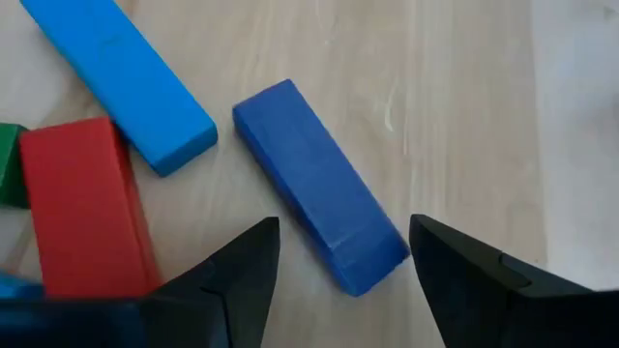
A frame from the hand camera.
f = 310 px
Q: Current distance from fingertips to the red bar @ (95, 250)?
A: 7.4 cm
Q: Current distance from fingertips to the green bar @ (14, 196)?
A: 10.0 cm
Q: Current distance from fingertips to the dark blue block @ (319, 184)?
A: 1.9 cm
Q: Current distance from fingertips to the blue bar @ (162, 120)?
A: 6.8 cm
